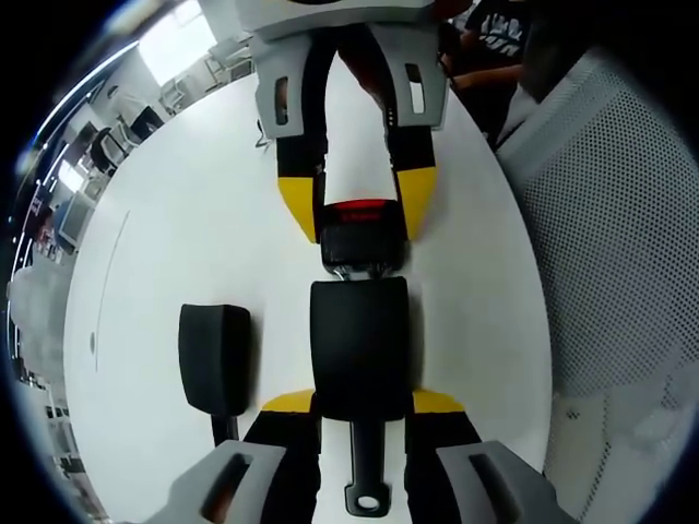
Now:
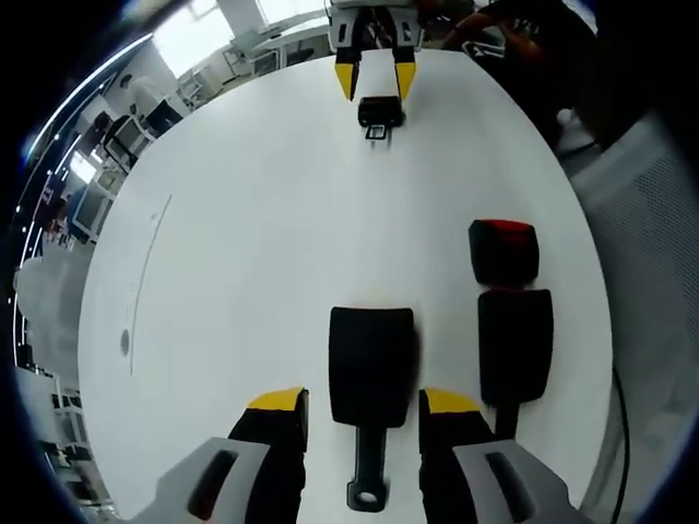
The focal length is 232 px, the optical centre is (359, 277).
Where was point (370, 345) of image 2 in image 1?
[199, 327]
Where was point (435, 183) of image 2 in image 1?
hidden
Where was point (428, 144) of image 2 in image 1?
hidden
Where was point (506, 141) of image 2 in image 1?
hidden
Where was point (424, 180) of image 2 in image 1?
hidden
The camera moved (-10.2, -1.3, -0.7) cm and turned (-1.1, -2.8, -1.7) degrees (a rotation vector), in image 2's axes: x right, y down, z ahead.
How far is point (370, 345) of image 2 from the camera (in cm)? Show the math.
Match in image 1: (199, 327)
Lens distortion: too large to triangulate
Depth by eye: about 13.0 cm
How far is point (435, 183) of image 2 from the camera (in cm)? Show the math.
Match in image 1: hidden, so can't triangulate
Depth by eye: about 19.1 cm
